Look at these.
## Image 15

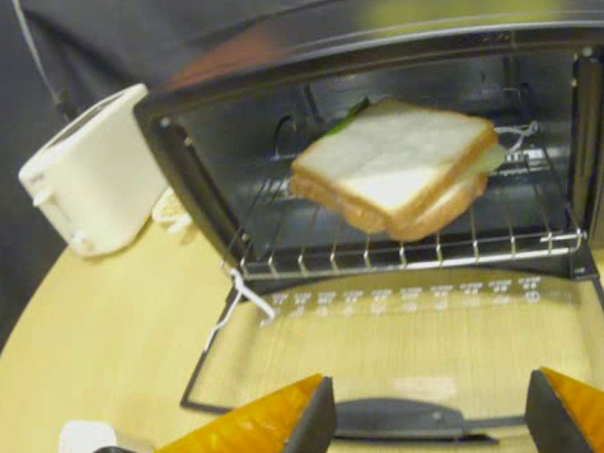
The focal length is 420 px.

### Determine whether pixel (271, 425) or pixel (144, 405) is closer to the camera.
pixel (271, 425)

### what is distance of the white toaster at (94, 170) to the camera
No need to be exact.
43 cm

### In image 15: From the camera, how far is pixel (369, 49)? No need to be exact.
17 cm

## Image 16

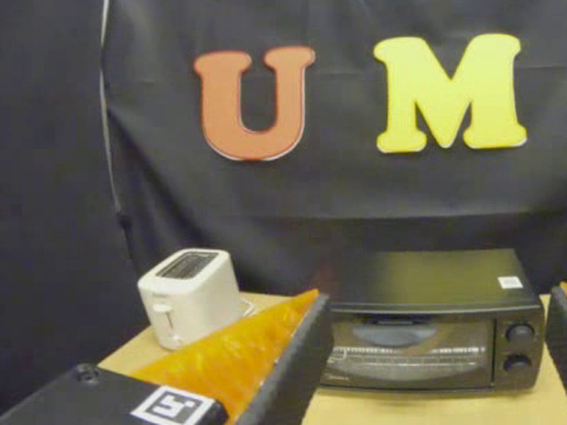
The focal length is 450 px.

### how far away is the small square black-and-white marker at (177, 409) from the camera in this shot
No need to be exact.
8 cm

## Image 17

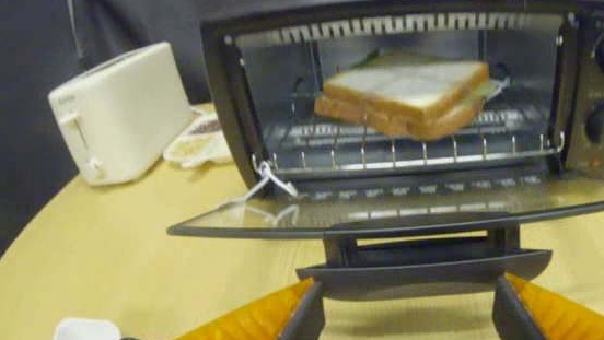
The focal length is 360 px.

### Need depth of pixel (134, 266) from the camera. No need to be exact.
29 cm

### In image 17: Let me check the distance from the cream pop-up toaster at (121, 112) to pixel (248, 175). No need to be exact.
23 cm

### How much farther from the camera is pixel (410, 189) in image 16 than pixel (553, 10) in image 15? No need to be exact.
84 cm

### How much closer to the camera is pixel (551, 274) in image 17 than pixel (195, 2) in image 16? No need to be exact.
93 cm

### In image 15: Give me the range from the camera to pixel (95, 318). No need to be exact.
39 cm

